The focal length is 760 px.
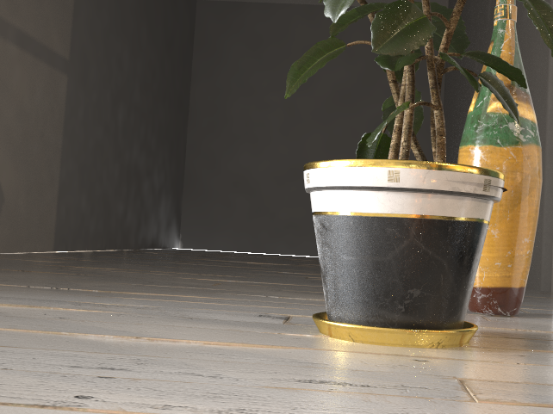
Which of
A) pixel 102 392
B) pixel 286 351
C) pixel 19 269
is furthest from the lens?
pixel 19 269

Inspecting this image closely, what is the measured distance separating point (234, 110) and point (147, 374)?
7.17 metres

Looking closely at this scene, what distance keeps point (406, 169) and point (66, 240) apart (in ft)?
13.2

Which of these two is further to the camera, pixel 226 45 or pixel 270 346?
pixel 226 45

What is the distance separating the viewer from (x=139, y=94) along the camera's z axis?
6223 mm

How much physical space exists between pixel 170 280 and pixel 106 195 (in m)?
3.11

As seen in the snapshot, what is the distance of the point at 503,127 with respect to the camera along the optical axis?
72.5 inches

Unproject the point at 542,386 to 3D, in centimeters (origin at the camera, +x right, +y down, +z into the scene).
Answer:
(33, 22, 93)

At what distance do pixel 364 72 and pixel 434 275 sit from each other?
680 centimetres

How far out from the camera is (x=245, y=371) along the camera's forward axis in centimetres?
92

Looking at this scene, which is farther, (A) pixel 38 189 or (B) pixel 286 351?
(A) pixel 38 189

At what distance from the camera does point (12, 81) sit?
158 inches

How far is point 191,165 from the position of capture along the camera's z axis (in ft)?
26.1

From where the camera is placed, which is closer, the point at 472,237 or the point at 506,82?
the point at 472,237

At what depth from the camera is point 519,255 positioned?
184 cm

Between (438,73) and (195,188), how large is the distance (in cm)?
668

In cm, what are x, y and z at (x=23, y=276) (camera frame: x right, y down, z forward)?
(-77, 21, 239)

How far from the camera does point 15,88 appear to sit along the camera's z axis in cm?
406

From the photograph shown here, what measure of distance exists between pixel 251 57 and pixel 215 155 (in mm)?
1092

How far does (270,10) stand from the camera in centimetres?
796

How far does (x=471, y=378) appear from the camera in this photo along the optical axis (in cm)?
97

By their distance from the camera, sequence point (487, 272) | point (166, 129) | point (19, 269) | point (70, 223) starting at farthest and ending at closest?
1. point (166, 129)
2. point (70, 223)
3. point (19, 269)
4. point (487, 272)

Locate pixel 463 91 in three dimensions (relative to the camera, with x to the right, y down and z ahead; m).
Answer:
(1.54, -0.95, 6.15)
